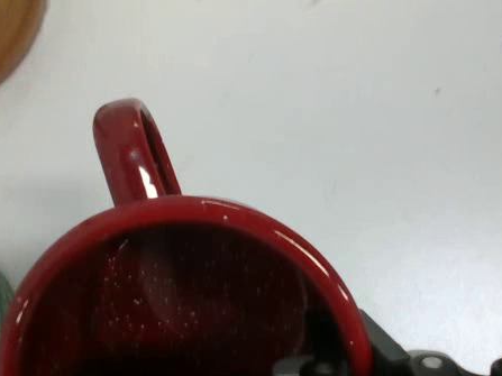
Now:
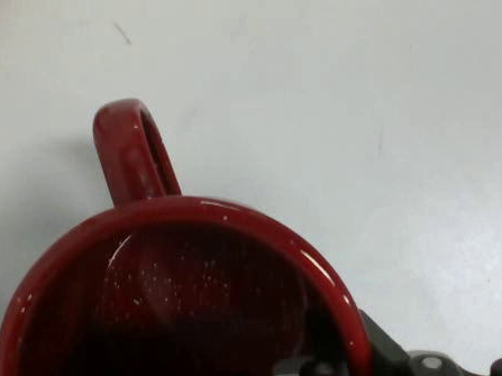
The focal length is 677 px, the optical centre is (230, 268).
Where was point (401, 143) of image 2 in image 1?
[353, 189]
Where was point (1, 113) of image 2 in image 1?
[39, 159]
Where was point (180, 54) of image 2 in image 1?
[181, 117]
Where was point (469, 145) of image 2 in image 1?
[406, 192]
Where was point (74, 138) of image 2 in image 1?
[96, 179]
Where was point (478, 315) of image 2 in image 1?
[414, 326]
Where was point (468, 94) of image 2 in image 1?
[405, 153]
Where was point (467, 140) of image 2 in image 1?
[404, 188]
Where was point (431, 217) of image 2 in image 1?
[376, 247]
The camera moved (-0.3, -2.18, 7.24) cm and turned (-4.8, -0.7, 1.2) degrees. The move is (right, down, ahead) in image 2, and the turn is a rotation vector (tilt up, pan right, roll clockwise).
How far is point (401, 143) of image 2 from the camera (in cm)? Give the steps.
In image 1: (353, 189)
Lens distortion: small
Corrected for the turn = (353, 189) rotated by (4.8, 0.7, -1.2) degrees = (361, 128)
Disparity in x = 361 − 401 = -40 px
Pixels from centre = 361 − 230 = 131 px
Depth = (focal length × move right − pixels from centre × move ahead) / disparity = (677 × (-0.3) − 131 × 7.24) / (-40) = (-203.1 − 948.44) / (-40) = -1151.54 / (-40) = 28.8 cm
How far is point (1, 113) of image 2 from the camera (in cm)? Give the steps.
In image 1: (39, 159)
Lens distortion: small
Corrected for the turn = (39, 159) rotated by (4.8, 0.7, -1.2) degrees = (42, 104)
Disparity in x = 42 − 1 = 41 px
Pixels from centre = 42 − 230 = -188 px
Depth = (focal length × move right − pixels from centre × move ahead) / disparity = (677 × (-0.3) − (-188) × 7.24) / 41 = (-203.1 − (-1361.12)) / 41 = 1158.02 / 41 = 28.2 cm
